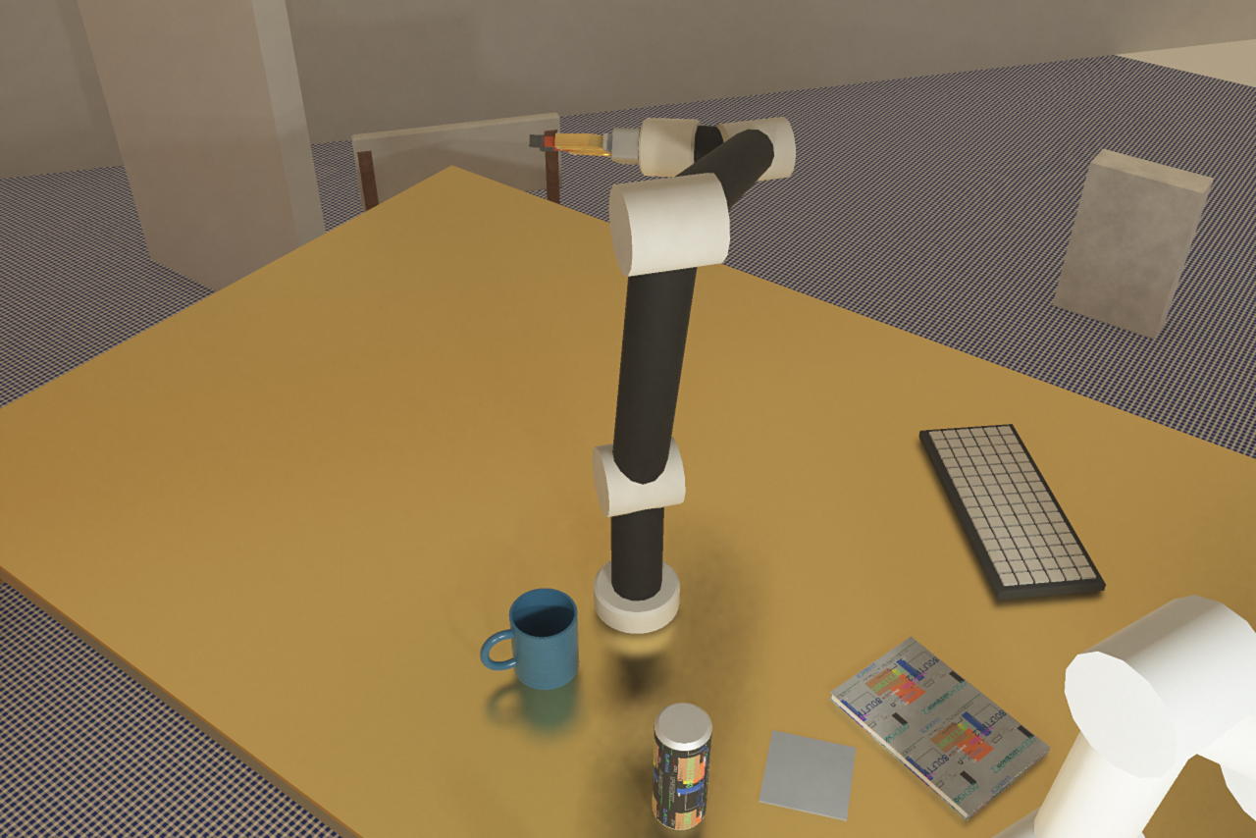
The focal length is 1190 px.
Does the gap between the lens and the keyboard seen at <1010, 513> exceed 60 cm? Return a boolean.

true

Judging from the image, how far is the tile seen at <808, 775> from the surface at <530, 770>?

~28 cm

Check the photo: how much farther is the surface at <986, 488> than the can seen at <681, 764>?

~43 cm

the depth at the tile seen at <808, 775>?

~120 cm

